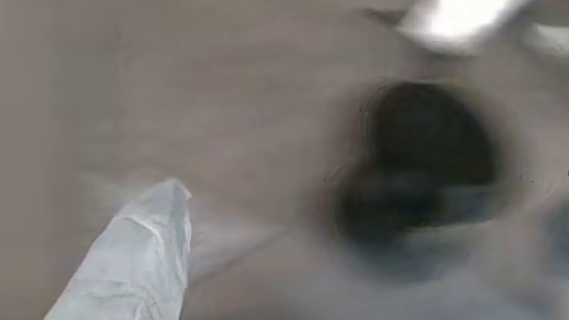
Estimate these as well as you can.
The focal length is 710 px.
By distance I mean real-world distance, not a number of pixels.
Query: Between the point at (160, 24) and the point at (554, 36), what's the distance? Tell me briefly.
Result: Roughly 12.3 cm in a straight line.
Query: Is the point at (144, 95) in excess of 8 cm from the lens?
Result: yes
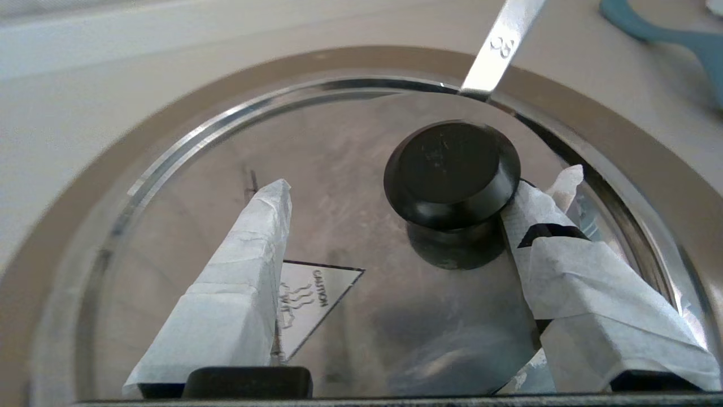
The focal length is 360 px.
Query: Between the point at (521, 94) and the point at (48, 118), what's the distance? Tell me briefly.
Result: Roughly 28.9 cm in a straight line.
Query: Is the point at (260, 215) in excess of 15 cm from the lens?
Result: no
